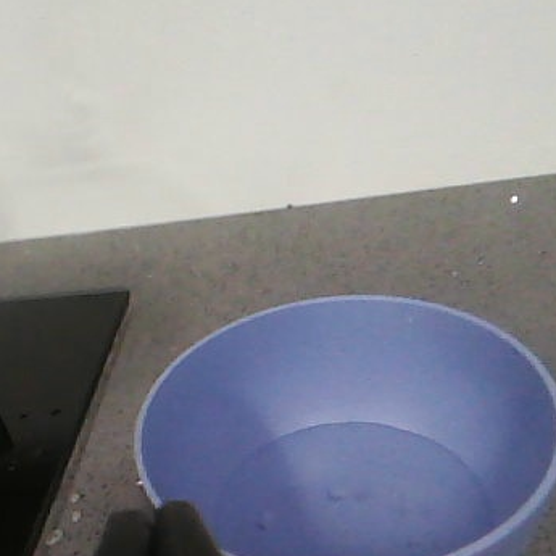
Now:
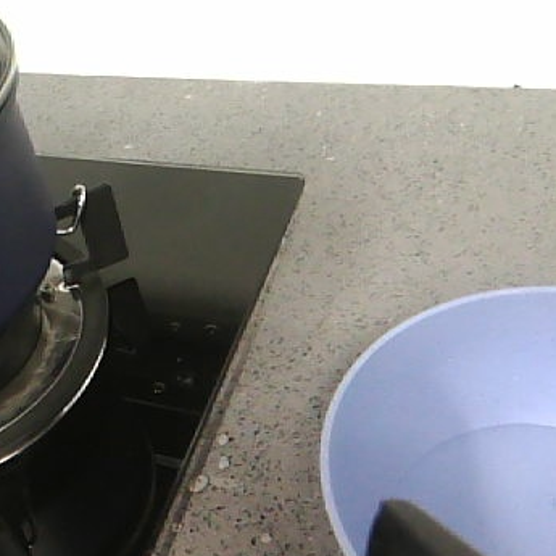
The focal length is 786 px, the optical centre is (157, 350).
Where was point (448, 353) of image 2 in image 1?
[240, 370]
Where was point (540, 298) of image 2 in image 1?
[297, 310]
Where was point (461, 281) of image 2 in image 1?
hidden
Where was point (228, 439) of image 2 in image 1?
[79, 496]
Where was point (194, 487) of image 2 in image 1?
[51, 541]
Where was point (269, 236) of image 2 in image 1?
[102, 336]
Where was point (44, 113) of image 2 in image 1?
out of view
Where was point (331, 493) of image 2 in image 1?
[143, 469]
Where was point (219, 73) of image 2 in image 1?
[52, 230]
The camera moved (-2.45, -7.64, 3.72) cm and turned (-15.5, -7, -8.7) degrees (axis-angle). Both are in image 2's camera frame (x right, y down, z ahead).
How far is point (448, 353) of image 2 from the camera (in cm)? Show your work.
Match in image 1: (240, 370)
Lens distortion: small
With the camera's turn undone = (240, 370) rotated by (15.5, 7, 8.7) degrees = (355, 173)
Disparity in y = 173 − 353 = -180 px
Pixels from centre = 173 − 350 = -177 px
Depth = (focal length × move down − pixels from centre × move ahead) / disparity = (786 × (-7.64) − (-177) × 3.72) / (-180) = (-6005.04 − (-658.44)) / (-180) = -5346.6 / (-180) = 29.7 cm
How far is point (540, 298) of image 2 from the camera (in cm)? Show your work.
Match in image 1: (297, 310)
Lens distortion: small
With the camera's turn undone = (297, 310) rotated by (15.5, 7, 8.7) degrees = (431, 116)
Disparity in y = 116 − 298 = -182 px
Pixels from centre = 116 − 350 = -234 px
Depth = (focal length × move down − pixels from centre × move ahead) / disparity = (786 × (-7.64) − (-234) × 3.72) / (-182) = (-6005.04 − (-870.48)) / (-182) = -5134.56 / (-182) = 28.2 cm
